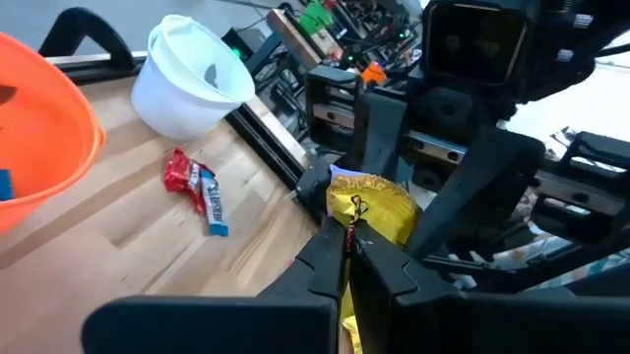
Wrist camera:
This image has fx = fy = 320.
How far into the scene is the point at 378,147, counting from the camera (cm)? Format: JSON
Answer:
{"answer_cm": 17.0}
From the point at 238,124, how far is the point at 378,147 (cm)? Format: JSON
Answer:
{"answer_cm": 47.6}
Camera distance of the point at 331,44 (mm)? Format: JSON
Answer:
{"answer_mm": 1852}
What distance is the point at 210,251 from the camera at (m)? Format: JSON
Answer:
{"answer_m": 0.397}
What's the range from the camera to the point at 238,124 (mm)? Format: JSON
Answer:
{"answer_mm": 601}
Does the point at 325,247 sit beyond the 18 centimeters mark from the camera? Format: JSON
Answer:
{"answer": false}
